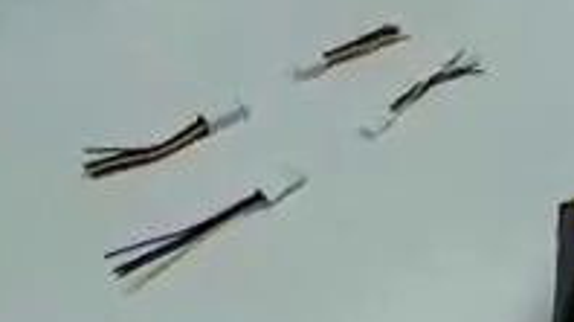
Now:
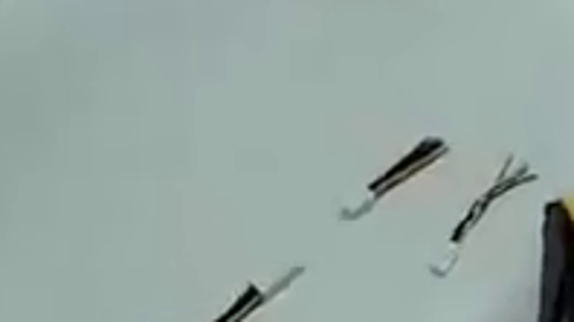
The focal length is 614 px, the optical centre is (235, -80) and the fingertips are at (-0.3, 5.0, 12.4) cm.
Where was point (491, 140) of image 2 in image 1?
[446, 36]
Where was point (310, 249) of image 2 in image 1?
[257, 95]
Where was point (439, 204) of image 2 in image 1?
[384, 78]
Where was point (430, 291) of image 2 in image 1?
[358, 147]
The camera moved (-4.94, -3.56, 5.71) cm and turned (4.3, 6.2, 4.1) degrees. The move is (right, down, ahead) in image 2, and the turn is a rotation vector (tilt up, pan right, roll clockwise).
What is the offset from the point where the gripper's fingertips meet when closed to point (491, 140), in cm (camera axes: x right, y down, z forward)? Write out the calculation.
In image 1: (446, 36)
Lens distortion: too large to triangulate
Depth ≈ 32.3 cm
Right of the camera ≈ 15.1 cm
Down from the camera ≈ 12.9 cm
Offset = (right, down, depth) - fingertips = (15.1, 12.9, 32.3) - (-0.3, 5.0, 12.4) = (15.4, 7.9, 19.9) cm
Between the fingers? no
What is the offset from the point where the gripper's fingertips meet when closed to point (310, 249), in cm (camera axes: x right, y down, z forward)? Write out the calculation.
In image 1: (257, 95)
Lens distortion: large, but it has little effect on this depth
Corrected for the turn = (257, 95) rotated by (-4.3, -6.2, -4.1) degrees = (205, 147)
Shift in x = 205 - 310 = -105 px
Pixels from centre = 205 - 235 = -30 px
Depth = (focal length · move right - pixels from centre · move ahead) / shift = (614 · (-4.94) - (-30) · 5.71) / (-105) = (-3033.16 - (-171.3)) / (-105) = -2861.86 / (-105) = 27.3 cm
Right of the camera ≈ 3.7 cm
Down from the camera ≈ 16.4 cm
Offset = (right, down, depth) - fingertips = (3.7, 16.4, 27.3) - (-0.3, 5.0, 12.4) = (4.0, 11.4, 14.9) cm
Between the fingers? no
